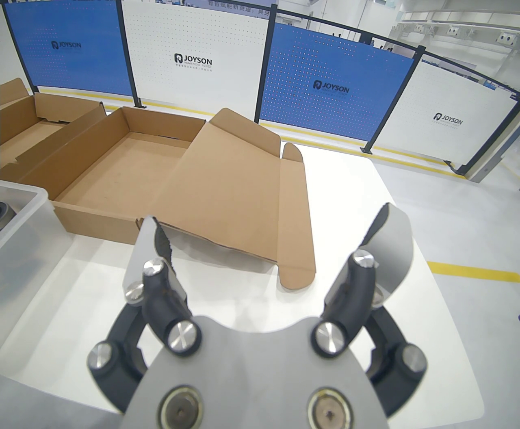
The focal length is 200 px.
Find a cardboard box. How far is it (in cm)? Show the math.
Position in the image: (217, 180)
Endpoints: (60, 147), (308, 211)
Size in the image = √((308 − 60)² + (211 − 147)²) = 256 px
Real size ≈ 48.1 cm
Depth = focal length × real size / size in the image = 200 × 48.1 / 256 = 37.6 cm
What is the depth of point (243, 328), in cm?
24.1
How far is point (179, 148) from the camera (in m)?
0.481
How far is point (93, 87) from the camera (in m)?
2.234
